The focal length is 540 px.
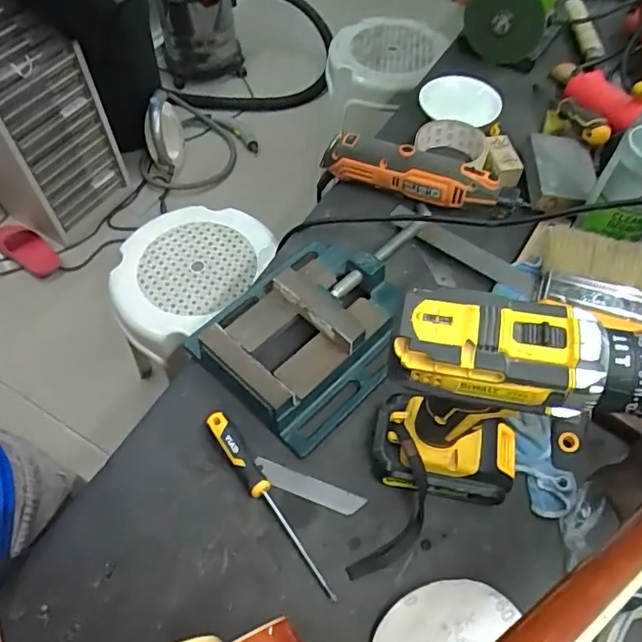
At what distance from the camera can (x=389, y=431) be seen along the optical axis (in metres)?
0.44

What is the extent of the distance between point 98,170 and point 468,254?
4.259 ft

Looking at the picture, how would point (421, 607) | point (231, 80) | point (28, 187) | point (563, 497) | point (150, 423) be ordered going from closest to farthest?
point (421, 607)
point (563, 497)
point (150, 423)
point (28, 187)
point (231, 80)

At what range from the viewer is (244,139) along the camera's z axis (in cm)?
183.9

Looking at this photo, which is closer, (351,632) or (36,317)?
(351,632)

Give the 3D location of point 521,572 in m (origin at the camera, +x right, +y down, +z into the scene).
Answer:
(0.150, 0.188, 0.407)

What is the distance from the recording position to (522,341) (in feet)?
0.97

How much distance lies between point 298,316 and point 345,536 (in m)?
0.20

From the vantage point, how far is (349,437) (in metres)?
0.48

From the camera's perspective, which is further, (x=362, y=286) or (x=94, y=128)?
(x=94, y=128)

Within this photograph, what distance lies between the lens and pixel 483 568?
413 mm

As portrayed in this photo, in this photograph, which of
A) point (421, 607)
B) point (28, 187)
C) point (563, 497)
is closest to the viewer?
point (421, 607)

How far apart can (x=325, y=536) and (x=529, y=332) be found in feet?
0.79

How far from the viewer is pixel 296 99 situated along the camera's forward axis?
1.84 metres

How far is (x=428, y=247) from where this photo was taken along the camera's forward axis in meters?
0.59

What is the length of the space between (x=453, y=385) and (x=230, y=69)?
192.2cm

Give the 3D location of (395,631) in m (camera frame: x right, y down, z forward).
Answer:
(0.054, 0.222, 0.389)

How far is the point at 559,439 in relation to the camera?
461 mm

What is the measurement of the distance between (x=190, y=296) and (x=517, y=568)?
70.5 centimetres

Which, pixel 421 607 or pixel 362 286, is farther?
pixel 362 286

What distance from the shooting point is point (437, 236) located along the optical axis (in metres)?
0.58

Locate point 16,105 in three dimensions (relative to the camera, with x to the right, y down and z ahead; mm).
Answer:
(-730, -516, 1304)

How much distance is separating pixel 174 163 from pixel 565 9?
1.24m
